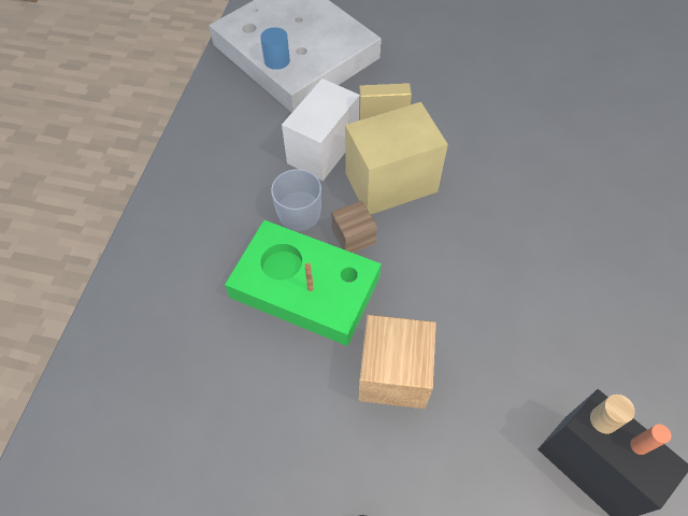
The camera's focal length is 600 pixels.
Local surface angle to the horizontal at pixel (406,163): 89 degrees
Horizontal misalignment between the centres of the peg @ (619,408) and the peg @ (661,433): 2.6 centimeters
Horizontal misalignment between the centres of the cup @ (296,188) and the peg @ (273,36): 18.5 centimeters
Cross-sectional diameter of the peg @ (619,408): 1.9 centimeters
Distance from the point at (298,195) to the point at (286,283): 10.8 centimeters
